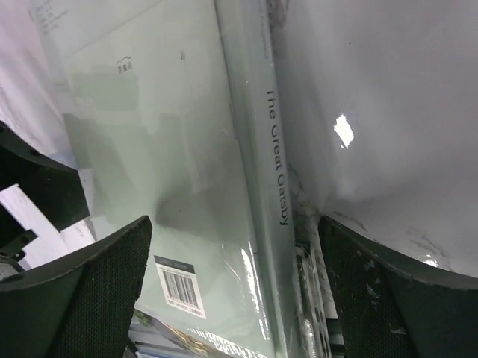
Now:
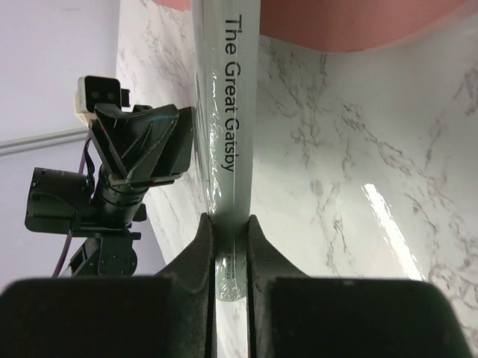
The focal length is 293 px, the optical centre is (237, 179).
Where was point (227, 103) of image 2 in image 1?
moved
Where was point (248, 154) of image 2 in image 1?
moved
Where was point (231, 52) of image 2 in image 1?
moved
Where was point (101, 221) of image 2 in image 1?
out of view
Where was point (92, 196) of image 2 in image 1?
out of view
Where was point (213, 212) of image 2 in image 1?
moved
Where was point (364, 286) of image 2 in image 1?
on the gripper
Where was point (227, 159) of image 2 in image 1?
moved
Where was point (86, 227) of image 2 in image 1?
out of view
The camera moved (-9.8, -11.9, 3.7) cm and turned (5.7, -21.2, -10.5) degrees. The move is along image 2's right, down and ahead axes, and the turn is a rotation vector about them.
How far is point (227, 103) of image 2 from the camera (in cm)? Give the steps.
In image 1: it moved, so can't triangulate
Depth ≈ 10.4 cm
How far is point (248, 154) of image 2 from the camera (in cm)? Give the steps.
In image 1: it moved, so can't triangulate
Depth ≈ 11.4 cm
